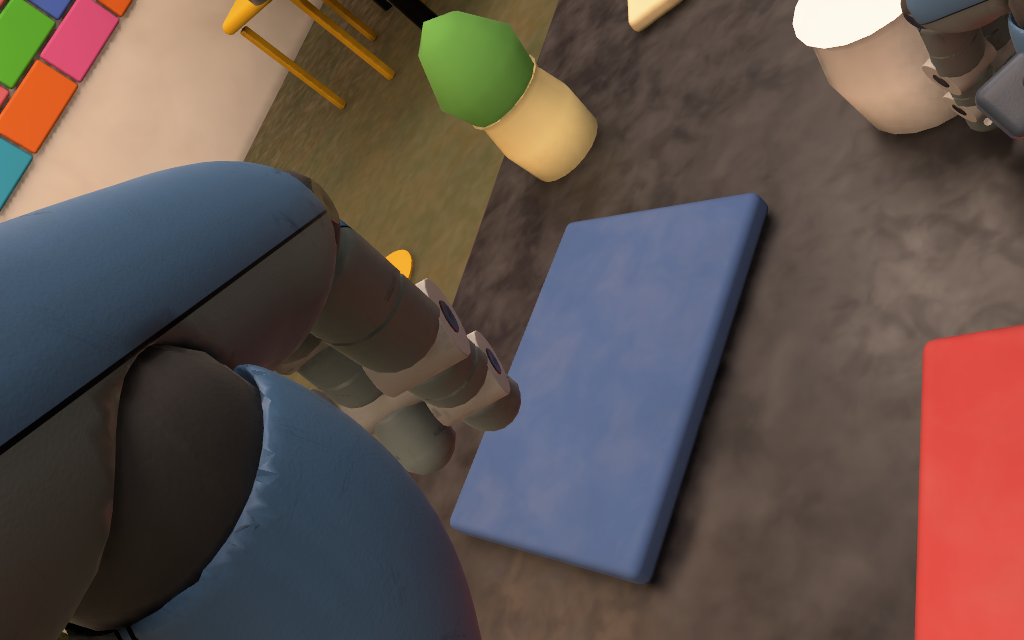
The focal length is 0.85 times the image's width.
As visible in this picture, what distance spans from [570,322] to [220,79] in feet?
11.80

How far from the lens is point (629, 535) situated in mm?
594

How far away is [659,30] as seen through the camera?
941 mm

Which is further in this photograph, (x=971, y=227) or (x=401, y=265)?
(x=401, y=265)

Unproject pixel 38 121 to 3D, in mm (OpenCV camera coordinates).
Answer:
(-1821, -763, 3353)

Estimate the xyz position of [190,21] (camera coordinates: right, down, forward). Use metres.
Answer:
(-1.420, -1.318, 3.850)

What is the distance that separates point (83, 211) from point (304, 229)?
0.05 meters

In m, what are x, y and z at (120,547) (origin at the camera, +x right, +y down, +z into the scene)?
(-0.046, 0.027, 0.103)

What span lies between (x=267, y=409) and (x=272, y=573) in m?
0.02

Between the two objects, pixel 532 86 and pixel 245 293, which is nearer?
pixel 245 293

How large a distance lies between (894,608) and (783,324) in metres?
0.21

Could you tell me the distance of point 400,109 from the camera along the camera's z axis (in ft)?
9.16

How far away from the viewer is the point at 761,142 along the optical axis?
733mm

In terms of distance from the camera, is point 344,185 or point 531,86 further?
point 344,185

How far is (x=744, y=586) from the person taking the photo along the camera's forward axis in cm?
54.1

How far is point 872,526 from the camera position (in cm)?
50.1

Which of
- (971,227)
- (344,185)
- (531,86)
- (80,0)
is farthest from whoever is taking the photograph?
(80,0)

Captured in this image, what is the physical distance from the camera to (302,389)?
12.8 centimetres

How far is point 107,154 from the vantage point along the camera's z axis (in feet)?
11.59

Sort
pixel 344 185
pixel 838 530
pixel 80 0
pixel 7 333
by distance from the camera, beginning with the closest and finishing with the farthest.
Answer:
pixel 7 333 → pixel 838 530 → pixel 344 185 → pixel 80 0

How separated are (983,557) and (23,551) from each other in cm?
45.0

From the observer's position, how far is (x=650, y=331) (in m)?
0.68

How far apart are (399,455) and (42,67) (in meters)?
3.70
